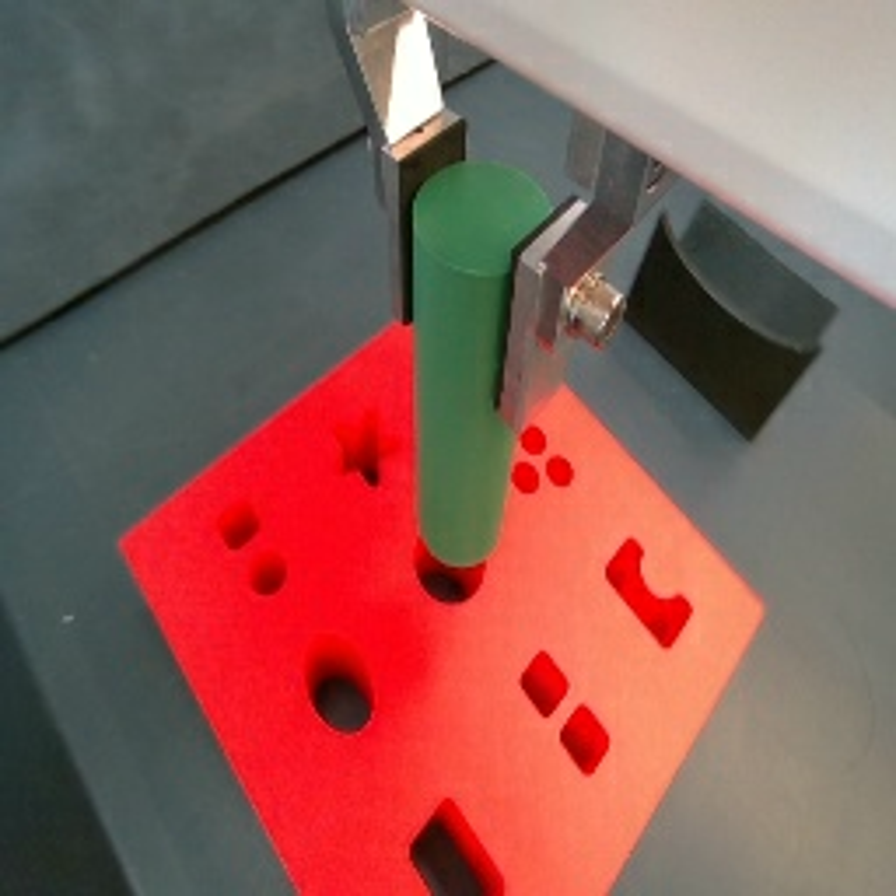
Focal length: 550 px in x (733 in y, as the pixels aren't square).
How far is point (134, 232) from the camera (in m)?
0.382
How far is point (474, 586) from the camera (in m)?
0.290
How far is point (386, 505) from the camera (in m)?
0.278
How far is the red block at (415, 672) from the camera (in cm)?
24.4
